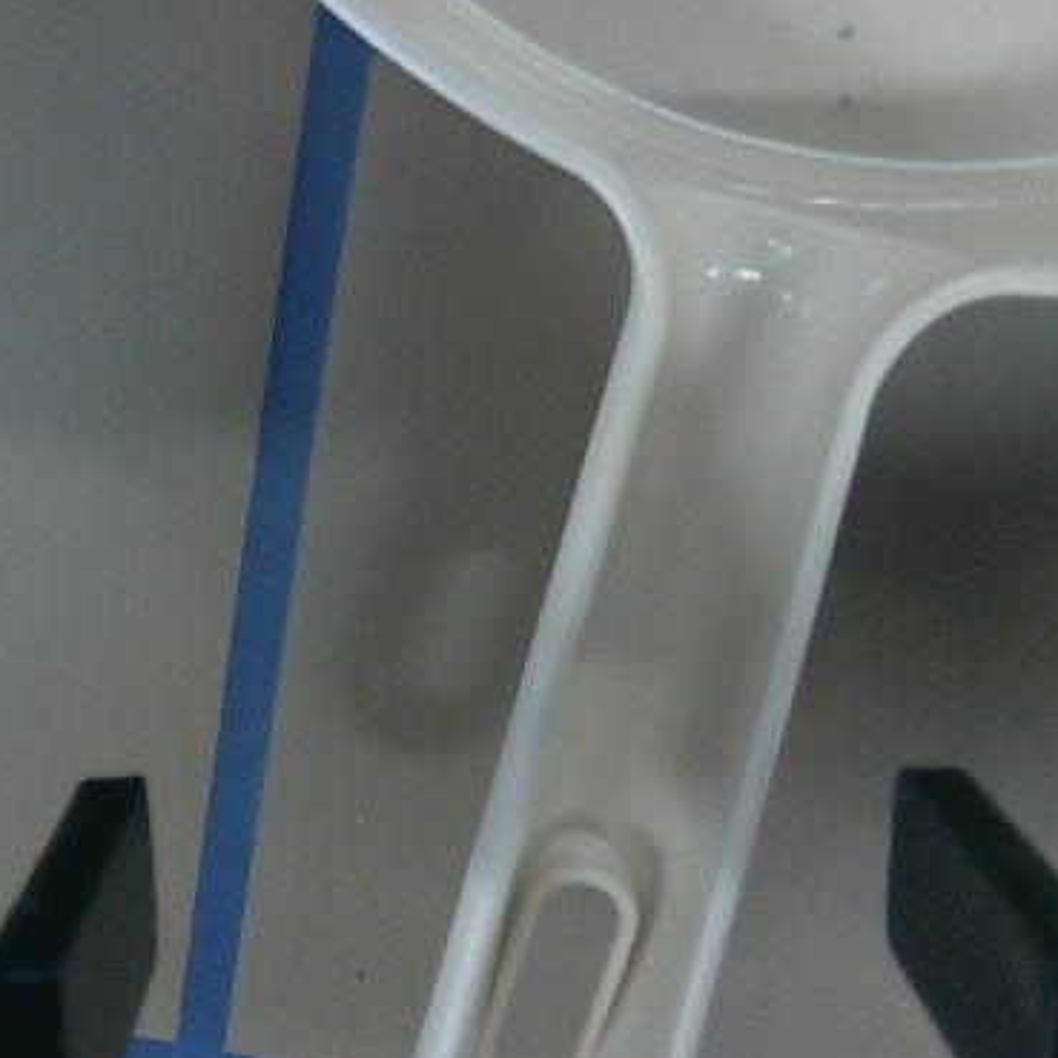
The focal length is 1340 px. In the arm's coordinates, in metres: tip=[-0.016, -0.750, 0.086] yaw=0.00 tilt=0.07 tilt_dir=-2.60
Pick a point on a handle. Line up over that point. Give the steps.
Handle: pixel (766, 322)
Spot straight below the gripper: (522, 746)
Gap right in the picture ≈ 0.035 m
Gap up in the picture ≈ 0.051 m
Picture right, in the arm's axes = (cos(yaw), sin(yaw)) = (cos(0.00), sin(0.00)) = (1.000, 0.000)
Picture up, in the arm's axes = (-sin(yaw), cos(yaw)) = (0.000, 1.000)
Move = gap right · picture right + gap up · picture up = 0.035 · (1.000, 0.000) + 0.051 · (0.000, 1.000) = (0.035, 0.051) m
Goal = tip + move = (-0.016, -0.750) + (0.035, 0.051) = (0.019, -0.699) m
Length of the move = √(0.035² + 0.051²) = 0.062 m
Already lined up (within 0.02 m)? 0.062 ≥ 0.02, so no
